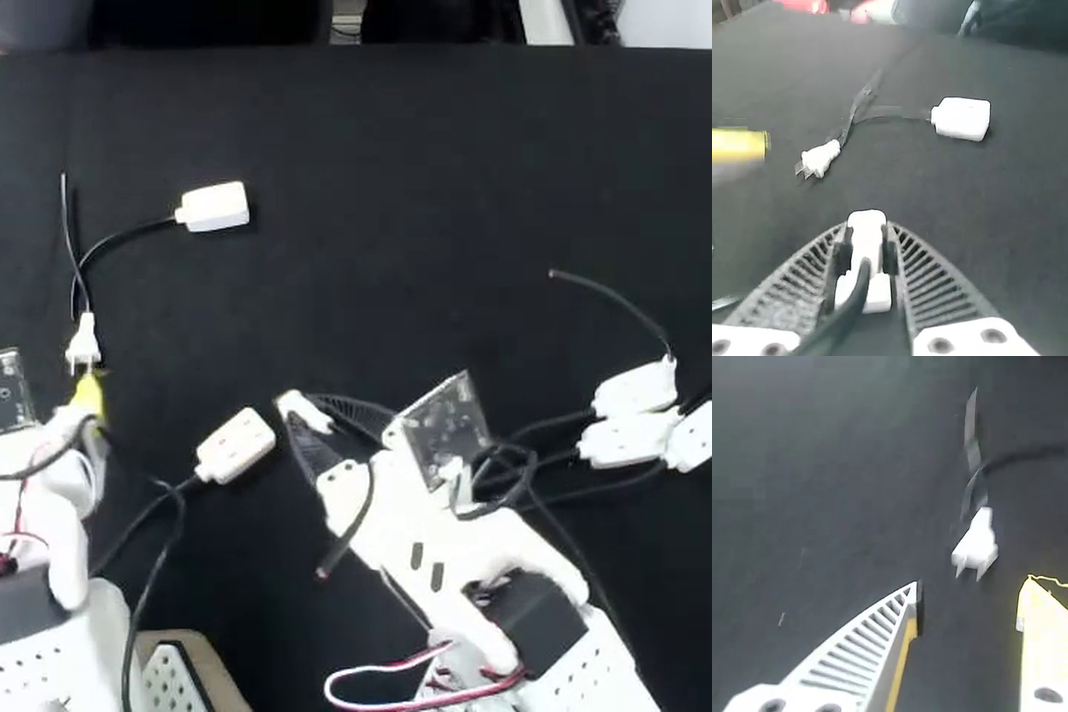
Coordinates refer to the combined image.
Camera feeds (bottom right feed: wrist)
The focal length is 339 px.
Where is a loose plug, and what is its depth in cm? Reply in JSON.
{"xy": [976, 547], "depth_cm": 21.0}
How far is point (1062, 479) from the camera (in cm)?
24.0
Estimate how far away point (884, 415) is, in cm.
27.9
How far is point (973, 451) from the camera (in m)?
0.26
